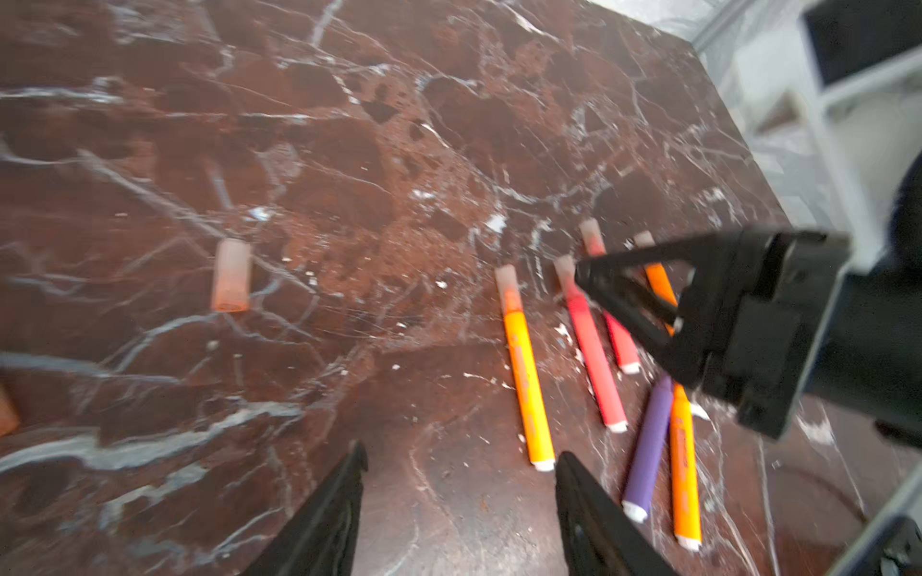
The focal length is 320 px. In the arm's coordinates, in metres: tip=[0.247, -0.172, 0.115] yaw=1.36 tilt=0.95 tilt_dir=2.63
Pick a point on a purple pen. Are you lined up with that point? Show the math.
Purple pen: at (641, 478)
Where the gripper would land if lowered vertically: (383, 460)
Offset right in the picture ≈ 0.183 m
Offset up in the picture ≈ -0.016 m
Picture right, in the arm's axes = (cos(yaw), sin(yaw)) = (cos(1.36), sin(1.36)) = (0.209, 0.978)
Picture up, in the arm's axes = (-sin(yaw), cos(yaw)) = (-0.978, 0.209)
Move = offset right * picture right + offset up * picture up = 0.183 * (0.209, 0.978) + (-0.016) * (-0.978, 0.209) = (0.054, 0.176) m
Target = tip + move = (0.247, -0.172) + (0.054, 0.176) = (0.301, 0.004) m
Length of the move = sqrt(0.054^2 + 0.176^2) = 0.184 m
Lined up (within 0.02 m)? 0.184 >= 0.02, so no
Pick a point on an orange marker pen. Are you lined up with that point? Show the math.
Orange marker pen: at (542, 457)
Where the gripper would land if lowered vertically: (383, 460)
Offset right in the picture ≈ 0.099 m
Offset up in the picture ≈ -0.001 m
Picture right, in the arm's axes = (cos(yaw), sin(yaw)) = (cos(1.36), sin(1.36)) = (0.209, 0.978)
Picture up, in the arm's axes = (-sin(yaw), cos(yaw)) = (-0.978, 0.209)
Move = offset right * picture right + offset up * picture up = 0.099 * (0.209, 0.978) + (-0.001) * (-0.978, 0.209) = (0.022, 0.097) m
Target = tip + move = (0.247, -0.172) + (0.022, 0.097) = (0.269, -0.075) m
Length of the move = sqrt(0.022^2 + 0.097^2) = 0.099 m
Lined up (within 0.02 m)? 0.099 >= 0.02, so no
